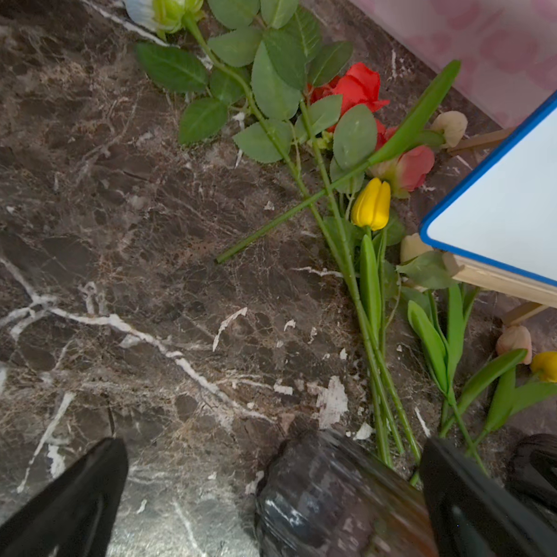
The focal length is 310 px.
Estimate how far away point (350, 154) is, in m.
0.290
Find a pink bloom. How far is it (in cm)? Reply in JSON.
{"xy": [404, 171], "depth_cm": 31.8}
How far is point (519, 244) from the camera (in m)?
0.255
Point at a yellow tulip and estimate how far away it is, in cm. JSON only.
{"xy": [371, 210], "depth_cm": 28.8}
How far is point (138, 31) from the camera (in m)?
0.260
